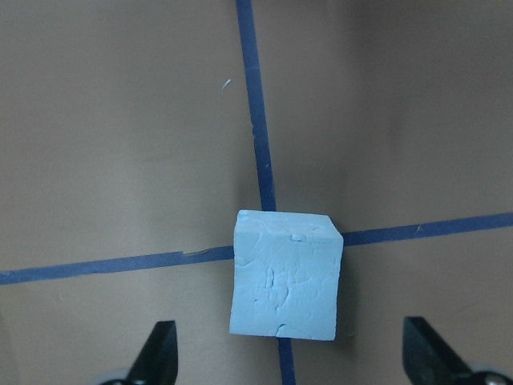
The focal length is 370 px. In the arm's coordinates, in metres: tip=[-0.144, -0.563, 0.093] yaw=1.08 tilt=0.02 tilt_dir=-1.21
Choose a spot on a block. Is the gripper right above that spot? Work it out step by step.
Block: pixel (287, 252)
Where the gripper would land: (283, 290)
Gap right in the image ≈ 0.003 m
Gap up in the image ≈ 0.022 m
Image right, in the arm's axes = (cos(yaw), sin(yaw)) = (cos(1.08), sin(1.08)) = (0.471, 0.882)
Image up, in the arm's axes = (-sin(yaw), cos(yaw)) = (-0.882, 0.471)
Move = gap right · image right + gap up · image up = 0.003 · (0.471, 0.882) + 0.022 · (-0.882, 0.471) = (-0.018, 0.013) m
Goal = tip + move = (-0.144, -0.563) + (-0.018, 0.013) = (-0.162, -0.550) m
Length of the move = √((-0.018)² + 0.013²) = 0.022 m
Lined up (within 0.02 m)? 0.022 ≥ 0.02, so no
